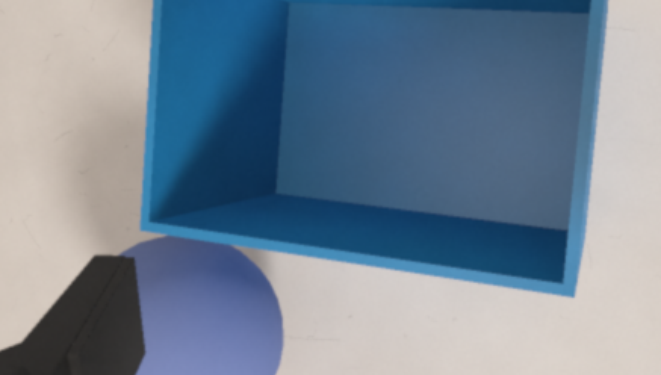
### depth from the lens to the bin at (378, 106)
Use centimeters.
23.5 cm

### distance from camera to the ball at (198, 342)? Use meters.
0.205 m

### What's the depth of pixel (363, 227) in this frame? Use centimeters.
19.7 cm

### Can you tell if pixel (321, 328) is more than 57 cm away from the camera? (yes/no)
No

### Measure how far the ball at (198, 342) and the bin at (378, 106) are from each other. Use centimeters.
9.3 cm

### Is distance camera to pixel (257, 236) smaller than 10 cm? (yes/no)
No

